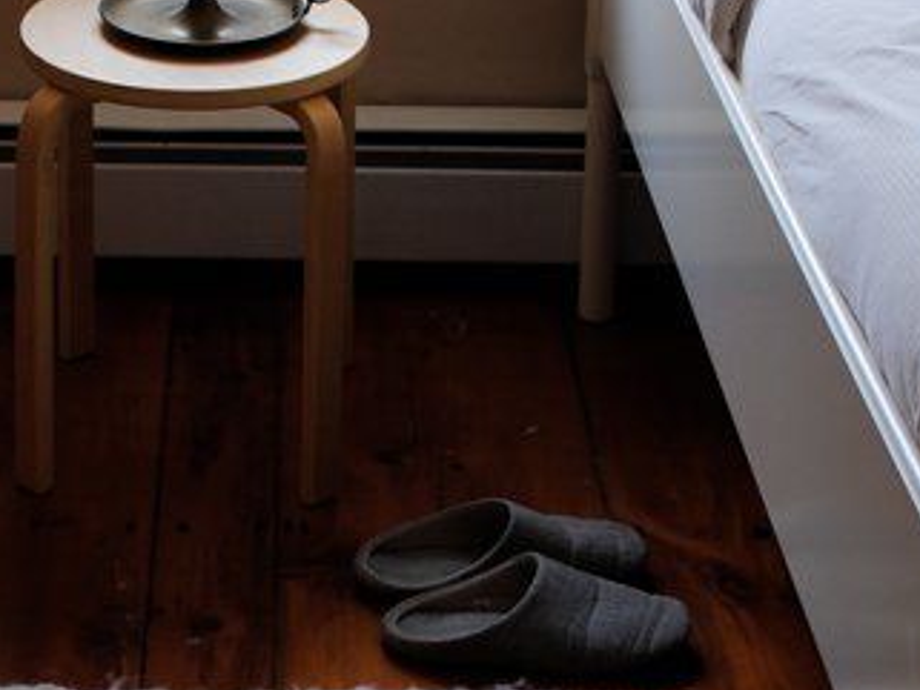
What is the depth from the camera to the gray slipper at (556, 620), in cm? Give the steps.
Edges: (380, 620), (693, 641)
Real span across the view ≈ 25.8 cm
Span in pixels = √((693 - 380)² + (641 - 620)²) = 314 px
Focal length ≈ 2740 px
Depth = focal length · real span / span in pixels = 2740 · 25.8 / 314 = 225.1 cm
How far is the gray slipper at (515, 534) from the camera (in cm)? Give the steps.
Edges: (353, 563), (646, 541)
Real span across the view ≈ 25.7 cm
Span in pixels = √((646 - 353)² + (563 - 541)²) = 294 px
Depth = focal length · real span / span in pixels = 2740 · 25.7 / 294 = 239.5 cm
